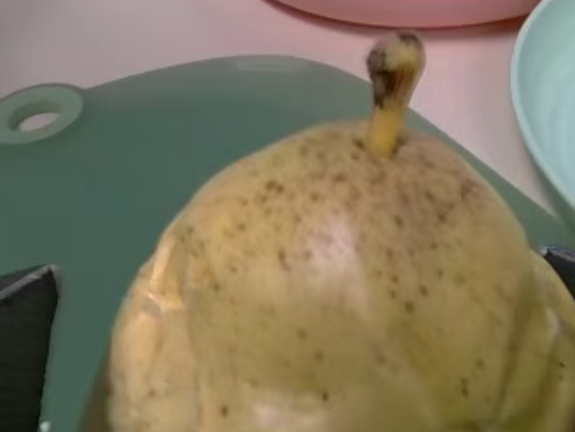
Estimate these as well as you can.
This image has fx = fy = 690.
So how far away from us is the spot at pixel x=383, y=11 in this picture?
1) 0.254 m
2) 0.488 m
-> 1
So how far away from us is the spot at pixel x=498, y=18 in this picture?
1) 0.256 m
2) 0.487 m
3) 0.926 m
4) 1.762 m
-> 1
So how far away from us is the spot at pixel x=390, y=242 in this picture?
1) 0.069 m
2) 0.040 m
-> 1
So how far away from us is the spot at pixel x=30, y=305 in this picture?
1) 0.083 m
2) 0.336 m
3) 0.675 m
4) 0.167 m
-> 1
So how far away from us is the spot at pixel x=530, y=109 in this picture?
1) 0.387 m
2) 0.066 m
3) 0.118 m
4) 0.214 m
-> 4
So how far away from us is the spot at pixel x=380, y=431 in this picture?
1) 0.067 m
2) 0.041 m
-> 1
